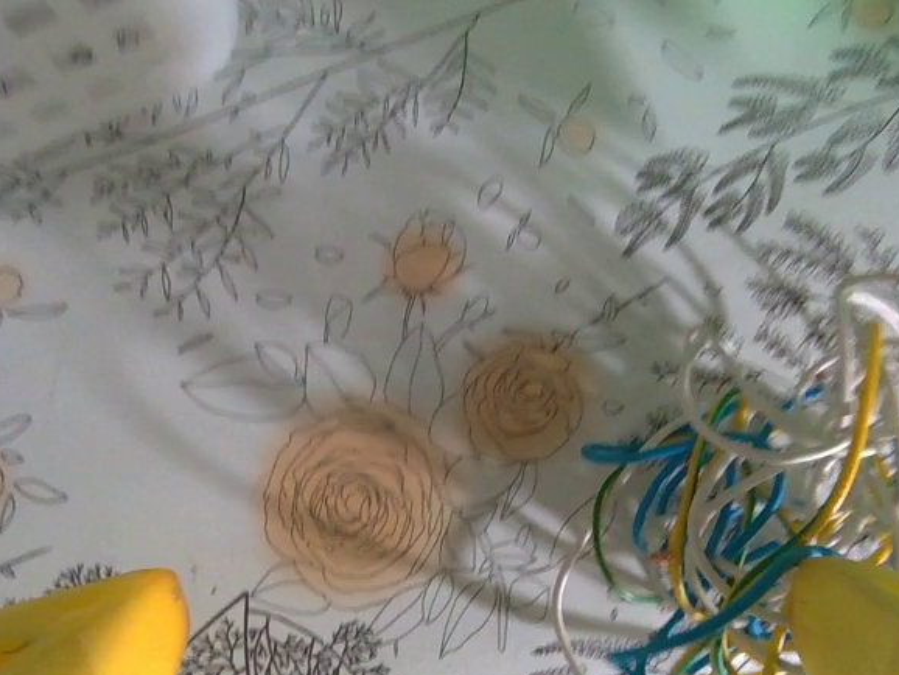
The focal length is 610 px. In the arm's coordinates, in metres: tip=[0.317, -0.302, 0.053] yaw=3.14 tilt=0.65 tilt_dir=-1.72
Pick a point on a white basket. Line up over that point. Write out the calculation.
White basket: pixel (59, 66)
Going straight down, the gripper lands at: (468, 568)
Offset right in the image: about -0.074 m
Offset up in the image: about 0.092 m
Image right, in the arm's axes = (cos(yaw), sin(yaw)) = (cos(3.14), sin(3.14)) = (-1.000, 0.002)
Image up, in the arm's axes = (-sin(yaw), cos(yaw)) = (-0.002, -1.000)
Move = offset right * image right + offset up * image up = -0.074 * (-1.000, 0.002) + 0.092 * (-0.002, -1.000) = (0.074, -0.092) m
Target = tip + move = (0.317, -0.302) + (0.074, -0.092) = (0.391, -0.394) m
Length of the move = sqrt(0.074^2 + (-0.092)^2) = 0.118 m
Lined up before moving (within 0.02 m)? 0.118 >= 0.02, so no
